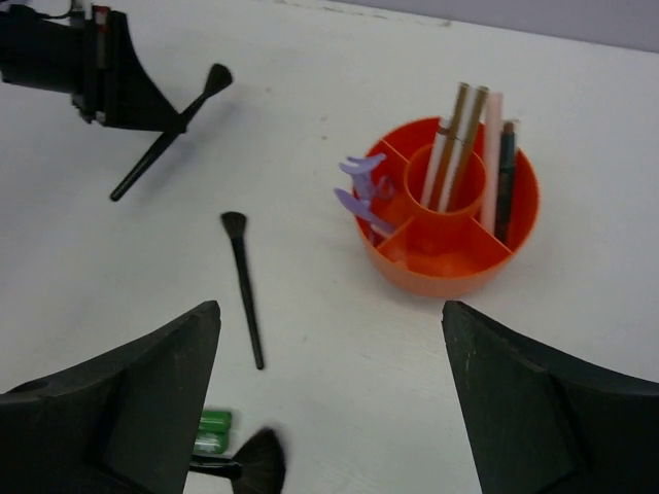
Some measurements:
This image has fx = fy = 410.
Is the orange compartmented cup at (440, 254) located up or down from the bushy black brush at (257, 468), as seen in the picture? up
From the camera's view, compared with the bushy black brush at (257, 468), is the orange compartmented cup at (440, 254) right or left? right
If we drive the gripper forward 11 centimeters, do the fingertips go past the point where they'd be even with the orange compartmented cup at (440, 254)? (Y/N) N
